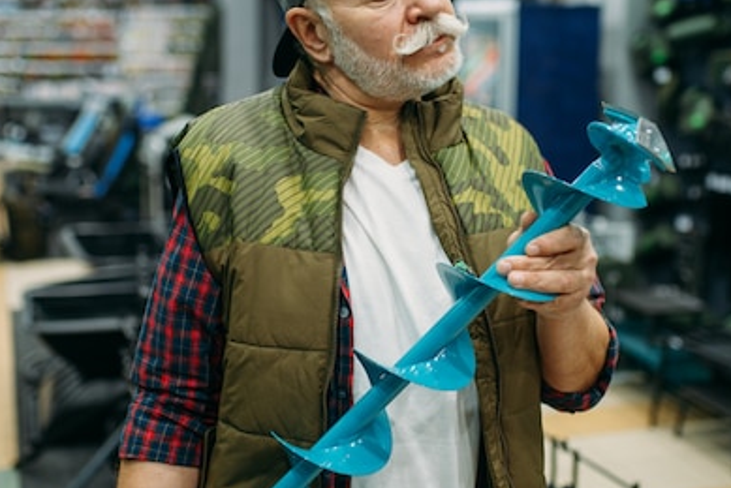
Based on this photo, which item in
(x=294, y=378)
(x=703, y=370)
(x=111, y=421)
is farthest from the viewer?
(x=703, y=370)

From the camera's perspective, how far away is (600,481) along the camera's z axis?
3.94 metres

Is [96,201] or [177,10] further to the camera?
[177,10]

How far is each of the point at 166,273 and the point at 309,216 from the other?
0.21 meters

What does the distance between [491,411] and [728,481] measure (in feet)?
10.4

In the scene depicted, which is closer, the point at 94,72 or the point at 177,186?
the point at 177,186

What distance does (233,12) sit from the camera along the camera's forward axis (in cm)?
1401

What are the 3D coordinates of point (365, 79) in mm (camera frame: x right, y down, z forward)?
(0, -211, 1281)

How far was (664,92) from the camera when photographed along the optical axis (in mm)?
5655

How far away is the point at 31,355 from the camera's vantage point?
4887mm

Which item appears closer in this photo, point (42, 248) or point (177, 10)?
point (42, 248)

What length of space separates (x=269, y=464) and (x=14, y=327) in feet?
17.4

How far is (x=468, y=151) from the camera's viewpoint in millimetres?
1361

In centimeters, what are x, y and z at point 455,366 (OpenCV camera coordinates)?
(9, 12, 100)

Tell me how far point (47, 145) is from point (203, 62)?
9.20 ft

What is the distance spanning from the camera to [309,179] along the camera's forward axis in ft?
4.21

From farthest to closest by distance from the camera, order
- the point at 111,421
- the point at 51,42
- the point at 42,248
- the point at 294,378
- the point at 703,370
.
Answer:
the point at 51,42, the point at 42,248, the point at 703,370, the point at 111,421, the point at 294,378

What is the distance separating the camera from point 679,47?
5.69m

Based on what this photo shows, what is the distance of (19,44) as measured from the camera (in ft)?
50.6

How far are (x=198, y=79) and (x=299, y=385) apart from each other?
10.7 m

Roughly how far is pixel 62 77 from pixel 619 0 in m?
11.7

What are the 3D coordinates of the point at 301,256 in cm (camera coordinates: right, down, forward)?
(-8, 1, 124)

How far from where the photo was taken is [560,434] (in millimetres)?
4363
